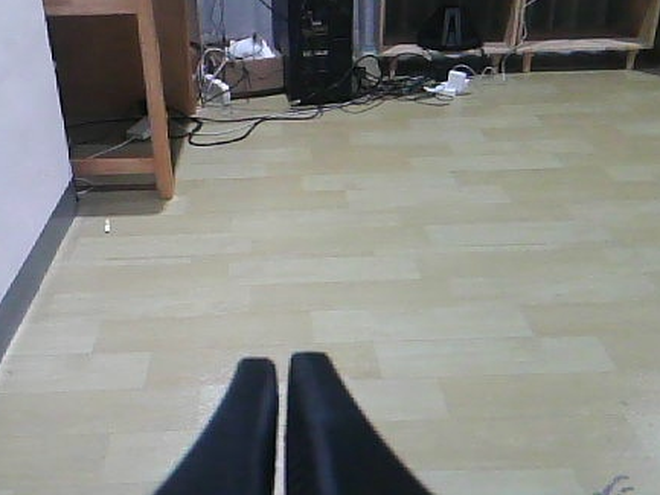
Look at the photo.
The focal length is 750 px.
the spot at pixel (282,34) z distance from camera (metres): 3.02
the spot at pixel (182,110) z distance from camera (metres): 2.89
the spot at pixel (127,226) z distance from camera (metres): 2.10
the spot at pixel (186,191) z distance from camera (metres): 2.30
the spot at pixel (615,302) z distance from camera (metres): 1.79
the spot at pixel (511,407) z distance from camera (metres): 1.47
